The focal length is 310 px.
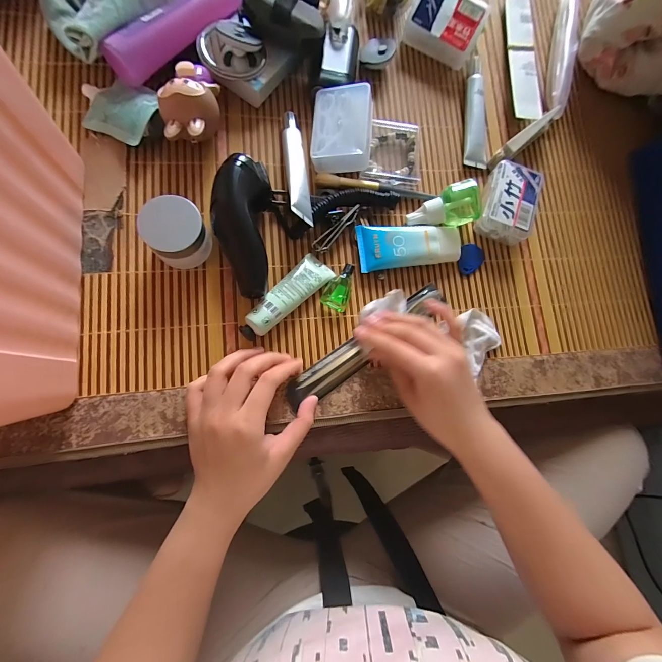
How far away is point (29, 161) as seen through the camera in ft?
0.772

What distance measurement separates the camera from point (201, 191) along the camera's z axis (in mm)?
329

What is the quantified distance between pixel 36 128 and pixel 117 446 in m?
0.264

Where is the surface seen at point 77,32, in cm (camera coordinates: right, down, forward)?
(-22.8, -26.9, 28.3)

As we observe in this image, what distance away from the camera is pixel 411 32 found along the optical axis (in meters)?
0.373

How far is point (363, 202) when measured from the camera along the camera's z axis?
1.136ft

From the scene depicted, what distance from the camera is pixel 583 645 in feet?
0.884

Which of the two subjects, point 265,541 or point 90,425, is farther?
point 265,541

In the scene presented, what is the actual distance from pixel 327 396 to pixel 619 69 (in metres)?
0.535

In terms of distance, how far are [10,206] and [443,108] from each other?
44.1 cm

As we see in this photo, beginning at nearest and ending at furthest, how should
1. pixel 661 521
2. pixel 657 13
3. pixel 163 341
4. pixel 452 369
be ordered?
pixel 452 369 < pixel 163 341 < pixel 657 13 < pixel 661 521

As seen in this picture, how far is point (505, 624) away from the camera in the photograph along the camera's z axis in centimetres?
35.7

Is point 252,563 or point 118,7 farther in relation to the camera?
point 252,563

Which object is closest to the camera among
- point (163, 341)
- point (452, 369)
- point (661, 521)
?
point (452, 369)

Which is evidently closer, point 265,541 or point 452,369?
point 452,369

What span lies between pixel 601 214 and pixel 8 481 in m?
0.677

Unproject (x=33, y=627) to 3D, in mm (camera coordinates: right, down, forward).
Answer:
(-257, 257, 272)

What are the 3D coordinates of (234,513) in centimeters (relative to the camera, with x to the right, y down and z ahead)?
(-8.0, 15.1, 26.0)

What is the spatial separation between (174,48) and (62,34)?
0.323 feet

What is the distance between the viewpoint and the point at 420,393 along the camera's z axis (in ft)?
0.919

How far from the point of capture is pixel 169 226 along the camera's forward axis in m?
0.276

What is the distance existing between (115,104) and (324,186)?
217 mm

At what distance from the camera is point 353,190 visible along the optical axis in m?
0.336
